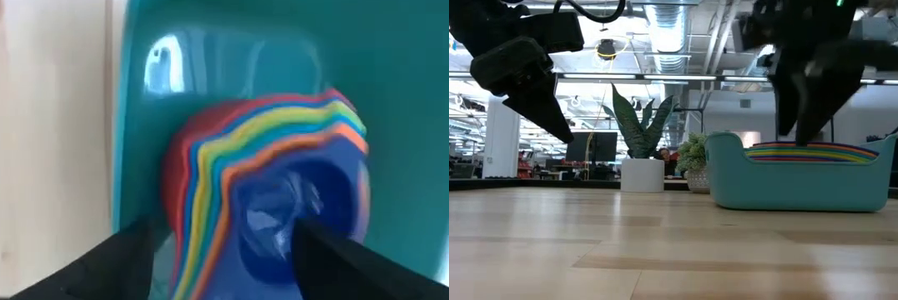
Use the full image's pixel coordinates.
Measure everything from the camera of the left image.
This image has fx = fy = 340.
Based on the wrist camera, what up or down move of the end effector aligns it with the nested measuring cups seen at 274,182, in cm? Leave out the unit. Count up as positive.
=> +1.4
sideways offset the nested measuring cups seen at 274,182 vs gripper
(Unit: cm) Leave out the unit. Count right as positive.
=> +1.6
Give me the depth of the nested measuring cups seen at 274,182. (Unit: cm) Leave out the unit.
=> 11.0
